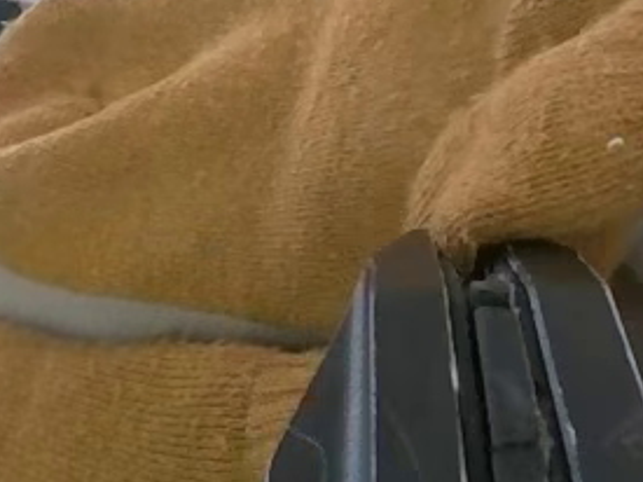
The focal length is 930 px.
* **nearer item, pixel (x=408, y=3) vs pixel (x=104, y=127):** pixel (x=408, y=3)
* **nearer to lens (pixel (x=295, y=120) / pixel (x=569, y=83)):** pixel (x=569, y=83)
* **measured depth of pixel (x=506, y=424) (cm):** 6.6
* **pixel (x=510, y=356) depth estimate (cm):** 7.0
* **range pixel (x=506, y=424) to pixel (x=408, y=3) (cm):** 7.7
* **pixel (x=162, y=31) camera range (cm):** 16.2
